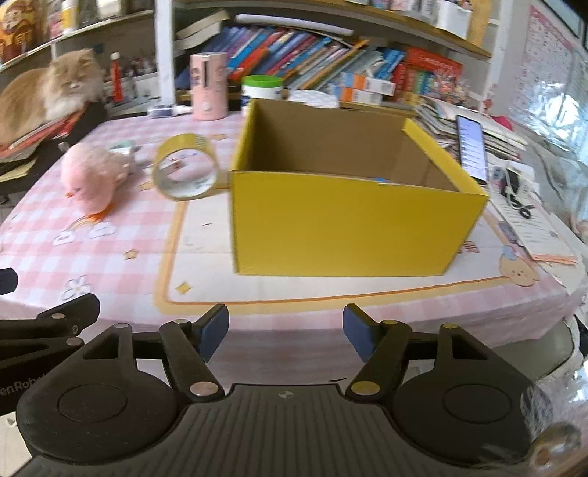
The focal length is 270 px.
the depth at the spot at pixel <424, 105>?
23.9 inches
Identify whichever of the spot at pixel <195, 306> and the spot at pixel <227, 190> lies farther from the camera.
The spot at pixel <227, 190>
Please tell me the depth of the spot at pixel <140, 160> as seen from the camera.
16.9 inches
Any idea how far the spot at pixel <227, 190> is from the spot at pixel <195, 306>?
7.4 inches
Say which is more distant from the camera: the spot at pixel <249, 67> or the spot at pixel <89, 235>.
The spot at pixel <249, 67>
